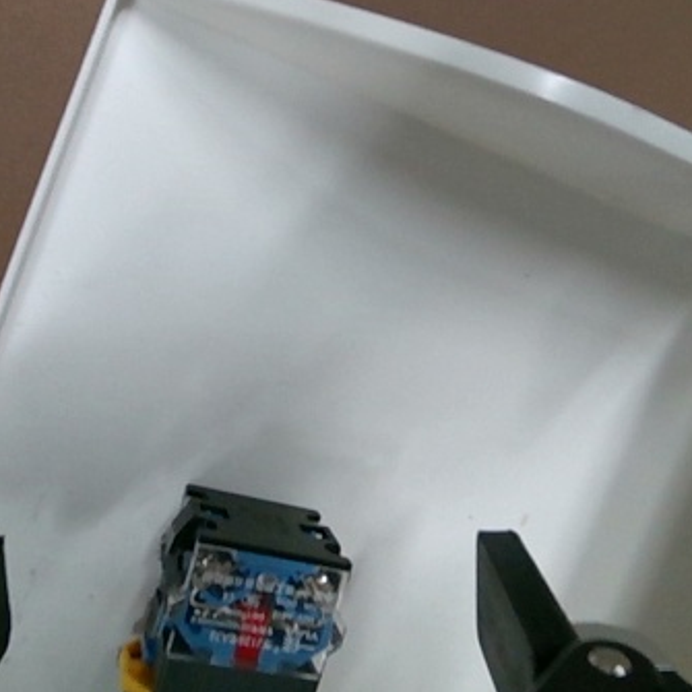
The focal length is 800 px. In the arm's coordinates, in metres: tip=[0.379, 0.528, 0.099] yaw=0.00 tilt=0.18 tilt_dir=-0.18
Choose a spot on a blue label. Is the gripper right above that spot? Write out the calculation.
Blue label: pixel (250, 614)
Where the gripper would land: (241, 548)
Offset right in the picture ≈ -0.001 m
Offset up in the picture ≈ -0.002 m
Picture right, in the arm's axes = (cos(yaw), sin(yaw)) = (cos(0.00), sin(0.00)) = (1.000, 0.000)
Picture up, in the arm's axes = (-sin(yaw), cos(yaw)) = (0.000, 1.000)
Move = offset right · picture right + offset up · picture up = -0.001 · (1.000, 0.000) + (-0.002) · (0.000, 1.000) = (-0.001, -0.002) m
Goal = tip + move = (0.379, 0.528) + (-0.001, -0.002) = (0.378, 0.526) m
Distance to move = √((-0.001)² + (-0.002)²) = 0.002 m
Lined up (within 0.02 m)? 0.002 < 0.02, so yes
